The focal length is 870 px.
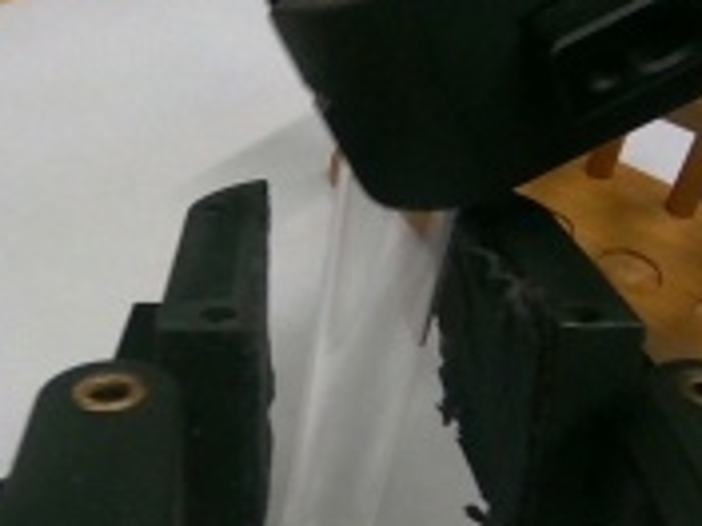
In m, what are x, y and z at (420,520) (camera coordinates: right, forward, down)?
(0.017, 0.220, 0.064)

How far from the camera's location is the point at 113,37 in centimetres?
37.5

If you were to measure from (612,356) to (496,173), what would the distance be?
0.02 meters

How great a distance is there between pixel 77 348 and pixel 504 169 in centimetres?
19.4

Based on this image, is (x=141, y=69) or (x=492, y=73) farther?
(x=141, y=69)

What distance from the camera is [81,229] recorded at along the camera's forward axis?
11.15 inches

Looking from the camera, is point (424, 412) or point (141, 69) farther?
point (141, 69)

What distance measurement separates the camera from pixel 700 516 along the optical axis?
0.196ft

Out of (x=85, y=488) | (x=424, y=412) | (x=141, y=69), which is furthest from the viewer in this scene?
(x=141, y=69)

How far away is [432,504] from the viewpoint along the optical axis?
224 millimetres

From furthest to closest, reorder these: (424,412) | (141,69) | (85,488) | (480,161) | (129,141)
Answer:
(141,69), (129,141), (424,412), (480,161), (85,488)

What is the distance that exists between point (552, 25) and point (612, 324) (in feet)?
0.08

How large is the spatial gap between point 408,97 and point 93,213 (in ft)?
0.77

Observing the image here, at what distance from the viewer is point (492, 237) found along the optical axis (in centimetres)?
8.3

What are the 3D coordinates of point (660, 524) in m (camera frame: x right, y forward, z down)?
(0.023, 0.068, 0.020)

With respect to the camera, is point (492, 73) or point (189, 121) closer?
point (492, 73)

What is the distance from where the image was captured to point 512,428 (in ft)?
0.26

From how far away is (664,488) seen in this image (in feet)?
0.21

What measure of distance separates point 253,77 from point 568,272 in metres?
0.30

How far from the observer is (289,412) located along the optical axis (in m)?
0.24

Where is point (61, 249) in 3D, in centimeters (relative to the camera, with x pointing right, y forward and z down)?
(-9.5, 27.6, -0.5)

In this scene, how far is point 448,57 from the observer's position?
0.240ft
